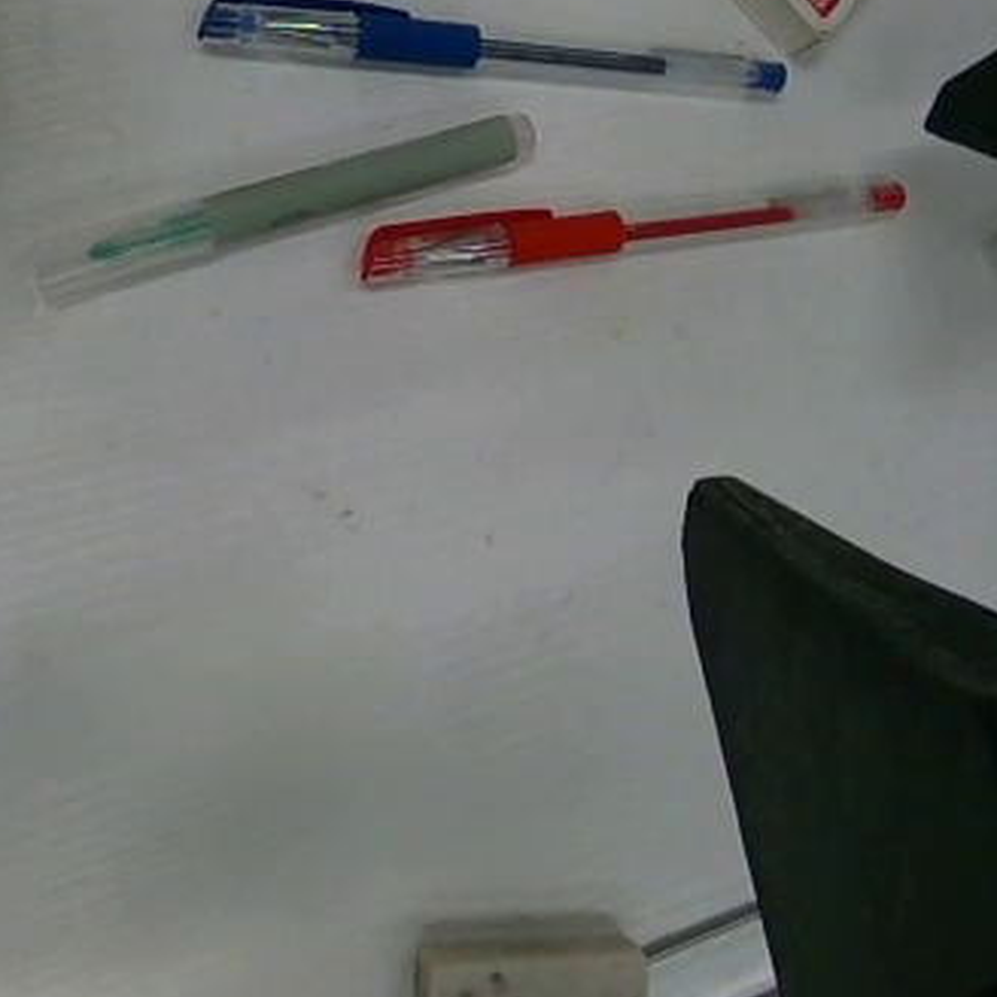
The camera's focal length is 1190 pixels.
<question>How far off are the gripper fingertips from the cream eraser at (484, 992)? Round it. Answer in a sentence.</question>
<answer>Right now, the cream eraser at (484, 992) is 0.17 meters from the gripper tips.</answer>
<question>The blue pen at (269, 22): nearer than 0.08 meters to the end effector's fingertips? Write 1 for yes and 0 for no.</question>
<answer>0</answer>
